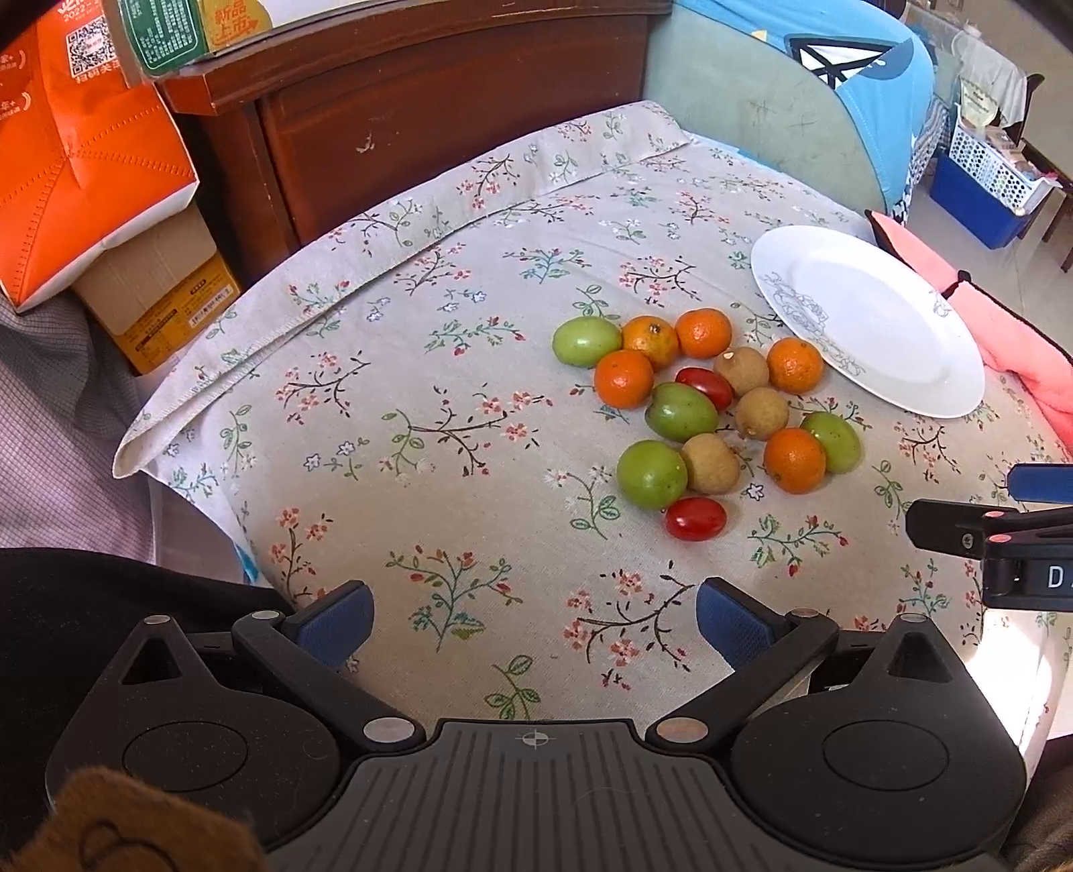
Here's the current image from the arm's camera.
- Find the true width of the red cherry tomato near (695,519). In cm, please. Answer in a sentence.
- To fit around the red cherry tomato near (695,519), the fingers should spread 1.9cm.
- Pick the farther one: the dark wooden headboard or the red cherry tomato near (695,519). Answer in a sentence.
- Out of the dark wooden headboard and the red cherry tomato near (695,519), the one further from the camera is the dark wooden headboard.
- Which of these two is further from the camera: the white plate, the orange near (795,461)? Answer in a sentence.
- Measured from the camera, the farther of the white plate and the orange near (795,461) is the white plate.
